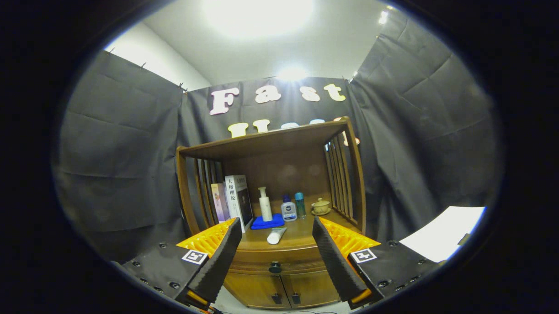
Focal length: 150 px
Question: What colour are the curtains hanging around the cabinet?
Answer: The curtains are dark grey or black.

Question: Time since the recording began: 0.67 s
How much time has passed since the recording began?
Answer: 0.67 s

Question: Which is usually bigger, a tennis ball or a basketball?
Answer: A basketball

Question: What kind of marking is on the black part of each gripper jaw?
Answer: Each has a small square marker with a black-and-white pattern.

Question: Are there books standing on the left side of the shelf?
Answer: Yes, there are.

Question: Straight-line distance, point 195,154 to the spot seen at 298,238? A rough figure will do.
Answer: 494 mm

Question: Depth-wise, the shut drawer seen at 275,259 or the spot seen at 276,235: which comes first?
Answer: the shut drawer

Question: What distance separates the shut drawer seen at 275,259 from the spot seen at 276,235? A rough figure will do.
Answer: 90 mm

